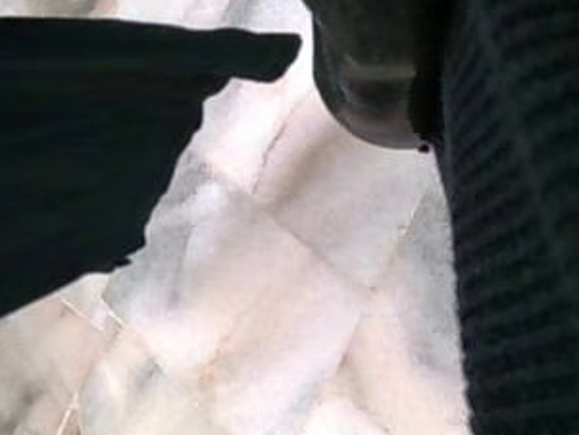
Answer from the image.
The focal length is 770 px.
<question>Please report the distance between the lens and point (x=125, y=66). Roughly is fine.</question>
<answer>56 cm.</answer>
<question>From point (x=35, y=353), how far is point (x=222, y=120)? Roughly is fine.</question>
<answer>51 cm.</answer>
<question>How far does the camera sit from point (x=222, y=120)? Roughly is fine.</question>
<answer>98 cm.</answer>
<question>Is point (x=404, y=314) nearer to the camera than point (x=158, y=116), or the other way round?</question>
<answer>Point (x=158, y=116).</answer>
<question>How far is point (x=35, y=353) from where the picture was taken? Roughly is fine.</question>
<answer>123 cm.</answer>
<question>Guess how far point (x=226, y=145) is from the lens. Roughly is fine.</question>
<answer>98 cm.</answer>
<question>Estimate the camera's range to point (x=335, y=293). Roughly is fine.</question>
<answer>89 cm.</answer>
